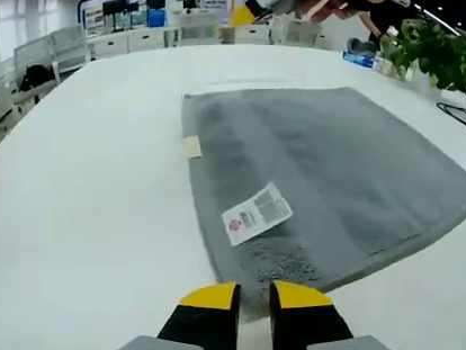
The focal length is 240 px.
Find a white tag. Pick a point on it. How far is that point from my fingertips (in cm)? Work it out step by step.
Where the fingertips would meet: at (260, 267), depth: about 12.4 cm
White tag: at (266, 209), depth: about 17.9 cm
Ahead = object depth - fingertip depth = 17.9 - 12.4 = 5.5 cm
Right of the fingertips: about 0.3 cm
Down from the fingertips: about -2.5 cm
Distance = sqrt(ahead^2 + right^2 + down^2) = sqrt(5.5^2 + 0.3^2 + (-2.5)^2) = 6.0 cm
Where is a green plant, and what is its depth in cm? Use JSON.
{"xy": [448, 57], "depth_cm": 55.4}
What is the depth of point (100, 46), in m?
1.890
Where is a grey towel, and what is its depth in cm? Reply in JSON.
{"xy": [370, 190], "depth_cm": 23.3}
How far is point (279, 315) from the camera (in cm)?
8.1
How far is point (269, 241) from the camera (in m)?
0.173
